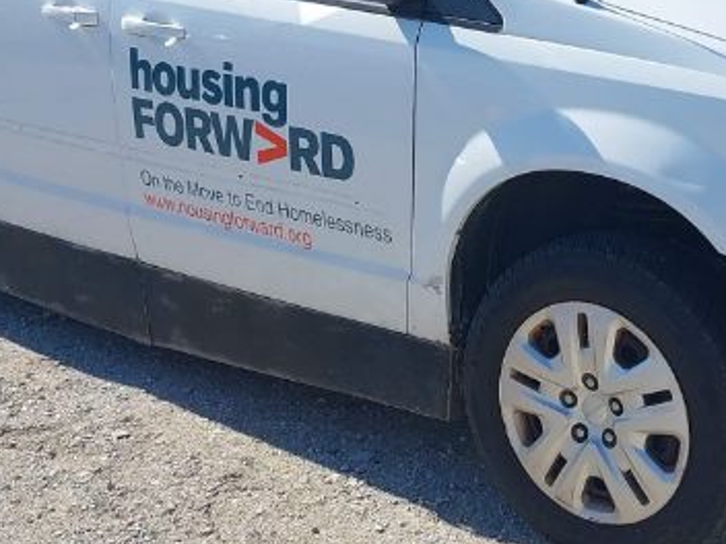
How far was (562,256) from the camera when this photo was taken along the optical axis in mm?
3267

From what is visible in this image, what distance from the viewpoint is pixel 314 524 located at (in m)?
3.74

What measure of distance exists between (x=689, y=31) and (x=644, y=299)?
2.03ft

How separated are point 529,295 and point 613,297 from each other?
25cm

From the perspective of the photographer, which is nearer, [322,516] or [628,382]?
[628,382]

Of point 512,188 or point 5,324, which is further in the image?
point 5,324

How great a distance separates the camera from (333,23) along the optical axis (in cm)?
361

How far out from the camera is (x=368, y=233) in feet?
12.0

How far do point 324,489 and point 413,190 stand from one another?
950mm

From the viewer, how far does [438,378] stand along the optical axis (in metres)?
3.66

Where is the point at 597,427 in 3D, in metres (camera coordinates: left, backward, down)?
(-0.56, -3.30, 0.37)

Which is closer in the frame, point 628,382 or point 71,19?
point 628,382

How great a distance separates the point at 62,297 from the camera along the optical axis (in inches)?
187

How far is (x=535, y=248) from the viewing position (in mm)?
3484

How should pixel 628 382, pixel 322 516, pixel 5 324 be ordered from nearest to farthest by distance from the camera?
1. pixel 628 382
2. pixel 322 516
3. pixel 5 324

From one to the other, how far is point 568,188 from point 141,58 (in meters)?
1.43

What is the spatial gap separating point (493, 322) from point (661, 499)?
1.93 feet

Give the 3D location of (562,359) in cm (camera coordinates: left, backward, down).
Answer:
(-48, -332, 21)

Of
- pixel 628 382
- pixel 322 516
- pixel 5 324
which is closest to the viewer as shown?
pixel 628 382

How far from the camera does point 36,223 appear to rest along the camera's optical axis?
4.74m

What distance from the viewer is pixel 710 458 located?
309cm

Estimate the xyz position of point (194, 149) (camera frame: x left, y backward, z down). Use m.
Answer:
(0.48, -4.02, -0.36)

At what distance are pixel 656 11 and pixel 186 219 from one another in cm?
163
